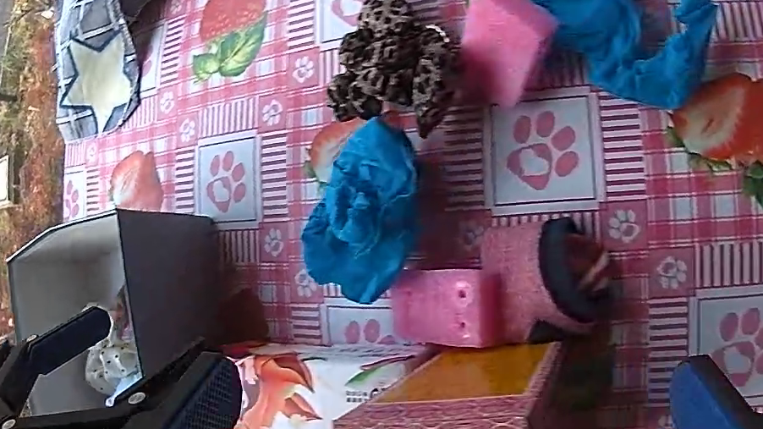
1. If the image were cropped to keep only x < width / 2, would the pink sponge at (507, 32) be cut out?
yes
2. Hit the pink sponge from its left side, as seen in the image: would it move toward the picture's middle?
no
